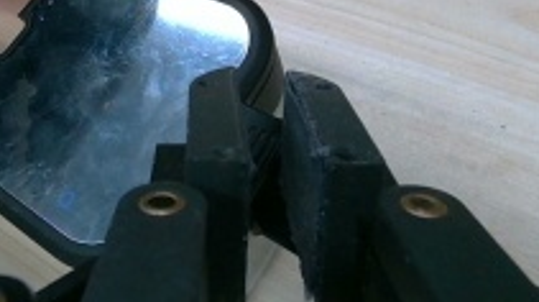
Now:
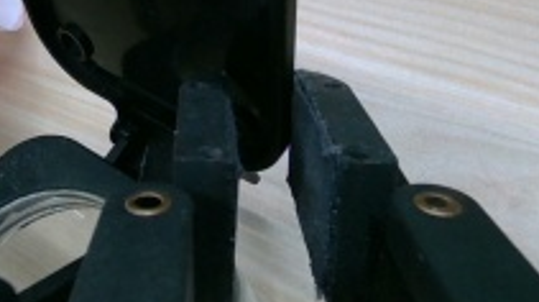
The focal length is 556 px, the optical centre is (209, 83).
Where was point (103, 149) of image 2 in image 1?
hidden
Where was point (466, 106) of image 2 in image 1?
out of view
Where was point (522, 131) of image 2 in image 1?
out of view
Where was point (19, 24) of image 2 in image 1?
out of view
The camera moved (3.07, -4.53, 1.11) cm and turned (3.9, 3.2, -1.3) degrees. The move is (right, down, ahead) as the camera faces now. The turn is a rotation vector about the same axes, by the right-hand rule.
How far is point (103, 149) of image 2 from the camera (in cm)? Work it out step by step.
In image 1: hidden, so can't triangulate
Estimated depth: about 23.8 cm
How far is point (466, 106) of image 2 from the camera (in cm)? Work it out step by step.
In image 1: out of view, so can't triangulate
Estimated depth: about 21.1 cm
